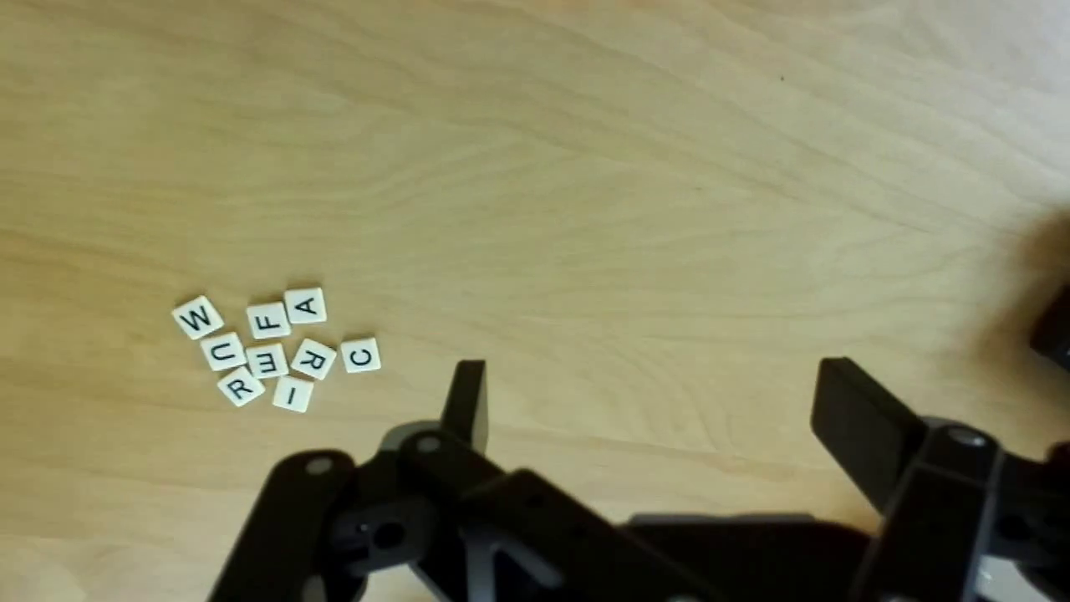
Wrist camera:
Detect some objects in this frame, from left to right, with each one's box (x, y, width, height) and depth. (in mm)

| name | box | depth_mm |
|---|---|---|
| white letter tile | [172, 295, 52, 45] | 322 |
| white letter tile | [200, 332, 47, 39] | 330 |
| white letter tile | [217, 366, 49, 41] | 339 |
| white letter tile | [246, 343, 43, 37] | 335 |
| white letter tile | [247, 302, 45, 37] | 327 |
| white letter tile | [273, 376, 40, 37] | 344 |
| white letter tile | [284, 288, 43, 36] | 327 |
| white letter tile | [291, 339, 46, 41] | 339 |
| white letter tile | [340, 337, 41, 36] | 342 |

